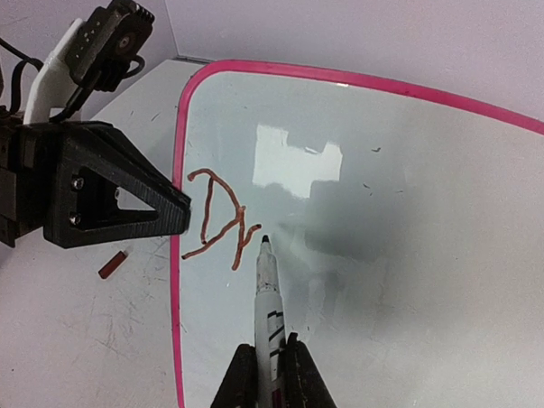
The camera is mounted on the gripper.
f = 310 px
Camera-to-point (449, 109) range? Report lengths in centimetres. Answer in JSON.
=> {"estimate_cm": 11.6}
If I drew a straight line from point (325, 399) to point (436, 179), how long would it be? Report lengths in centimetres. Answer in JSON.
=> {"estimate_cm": 10.5}
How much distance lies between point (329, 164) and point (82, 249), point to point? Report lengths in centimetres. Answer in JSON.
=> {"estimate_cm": 38.5}
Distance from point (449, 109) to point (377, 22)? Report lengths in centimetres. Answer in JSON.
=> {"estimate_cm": 43.3}
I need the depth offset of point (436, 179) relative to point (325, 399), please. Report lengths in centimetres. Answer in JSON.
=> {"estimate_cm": 6.4}
